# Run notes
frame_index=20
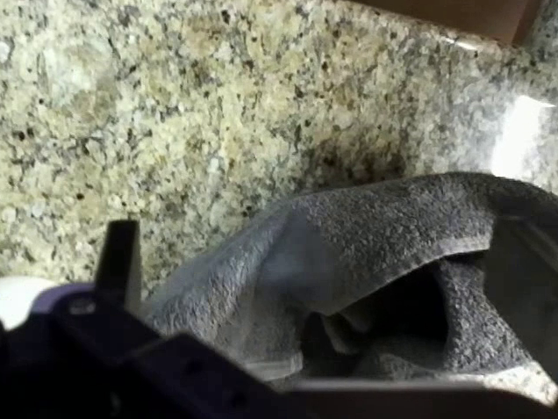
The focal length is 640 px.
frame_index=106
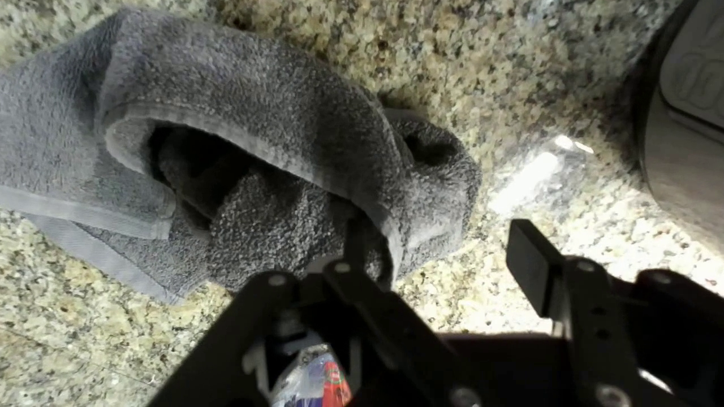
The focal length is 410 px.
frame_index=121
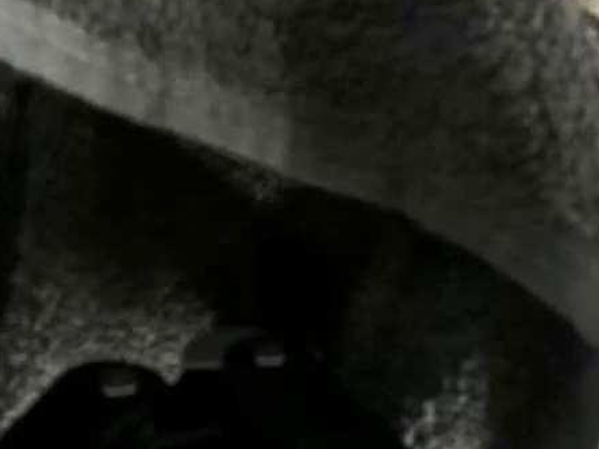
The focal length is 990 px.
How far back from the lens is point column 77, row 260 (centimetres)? 15.4 cm
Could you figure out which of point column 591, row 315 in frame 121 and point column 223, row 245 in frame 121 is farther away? Point column 223, row 245 in frame 121
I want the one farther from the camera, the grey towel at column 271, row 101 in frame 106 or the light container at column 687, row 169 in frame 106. The light container
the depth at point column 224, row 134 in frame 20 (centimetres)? 46.4 cm
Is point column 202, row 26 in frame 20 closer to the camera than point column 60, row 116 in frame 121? No
